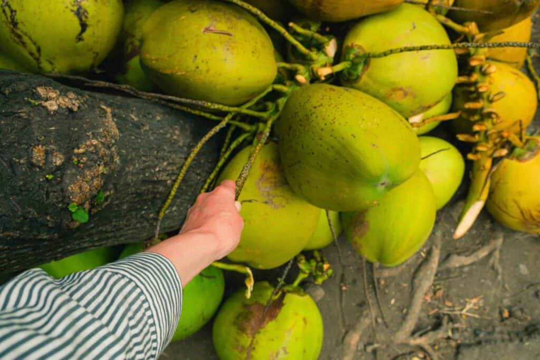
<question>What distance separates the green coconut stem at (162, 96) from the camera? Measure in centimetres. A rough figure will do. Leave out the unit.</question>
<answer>92</answer>
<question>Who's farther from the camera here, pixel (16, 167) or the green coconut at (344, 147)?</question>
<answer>green coconut at (344, 147)</answer>
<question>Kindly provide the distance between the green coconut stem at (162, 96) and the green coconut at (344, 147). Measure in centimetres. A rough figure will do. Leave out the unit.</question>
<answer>31</answer>
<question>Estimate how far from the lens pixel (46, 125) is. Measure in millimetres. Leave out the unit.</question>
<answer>758</answer>
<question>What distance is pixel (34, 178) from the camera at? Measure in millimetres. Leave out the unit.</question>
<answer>739</answer>
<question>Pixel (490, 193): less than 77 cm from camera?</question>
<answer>No</answer>
